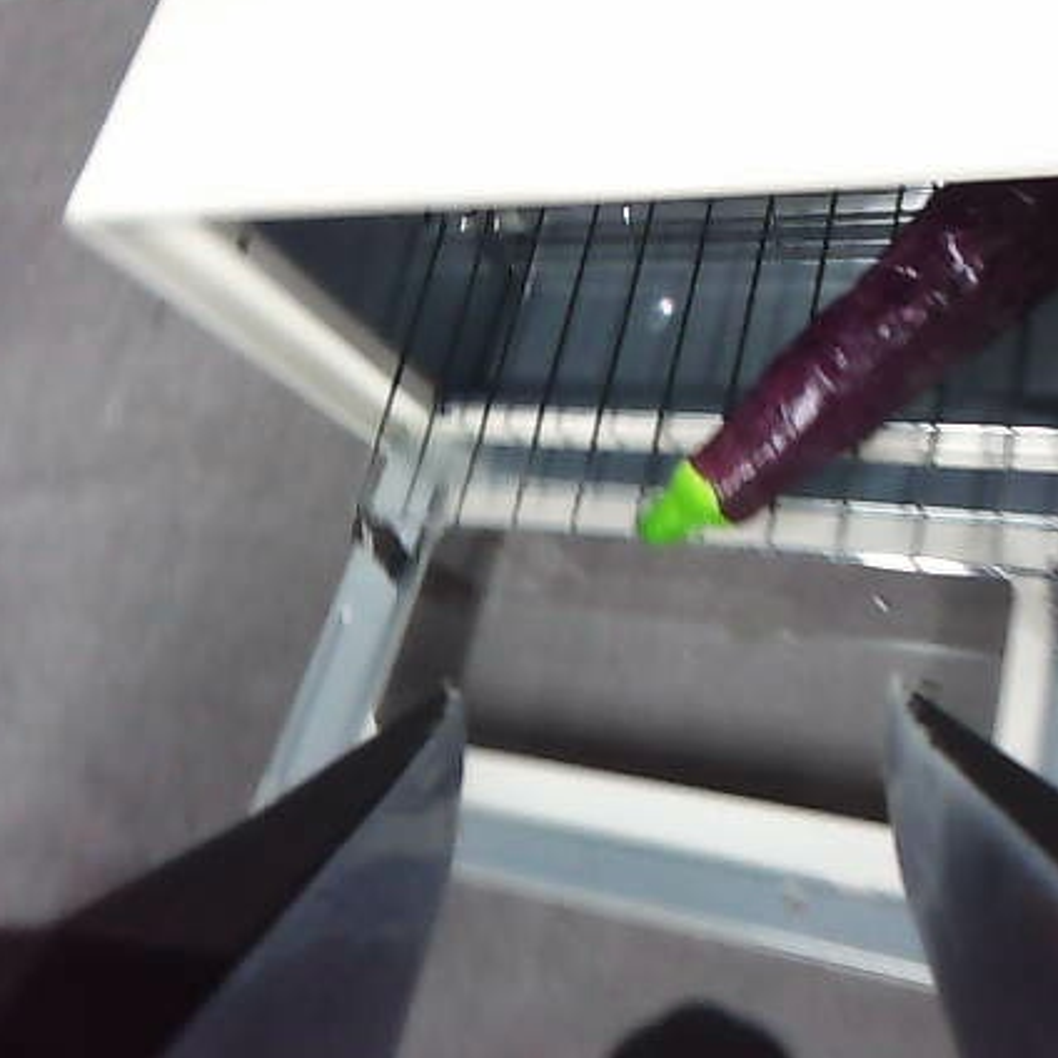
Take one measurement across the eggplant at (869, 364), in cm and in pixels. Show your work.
Physical span: about 3.7 cm
Opposite edges: (819, 314), (907, 402)
Span in the image = sqrt((907 - 819)^2 + (402 - 314)^2) = 124 px
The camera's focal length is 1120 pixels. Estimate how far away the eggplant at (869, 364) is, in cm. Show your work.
Distance = focal length * physical span / span in the image = 1120 * 3.7 / 124 = 33.4 cm
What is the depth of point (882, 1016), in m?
0.359
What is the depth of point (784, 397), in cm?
33.3
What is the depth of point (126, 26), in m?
0.739
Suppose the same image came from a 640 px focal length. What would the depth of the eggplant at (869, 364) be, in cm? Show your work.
Distance = focal length * physical span / span in the image = 640 * 3.7 / 124 = 19.1 cm
